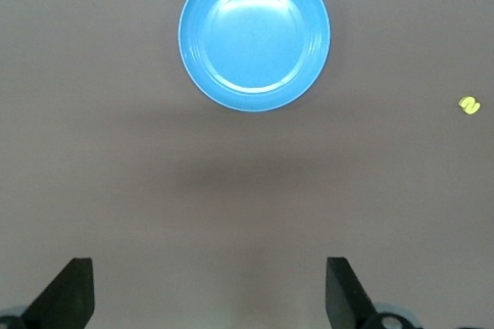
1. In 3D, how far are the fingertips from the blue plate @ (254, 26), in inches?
It measures 16.1 in.
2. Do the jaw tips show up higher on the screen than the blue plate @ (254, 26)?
No.
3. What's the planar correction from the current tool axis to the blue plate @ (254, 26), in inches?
The gripper should go 1.4 in right and 5.9 in up.
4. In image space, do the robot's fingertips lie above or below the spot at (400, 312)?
In the 2D image, the robot's fingertips are above the spot at (400, 312).
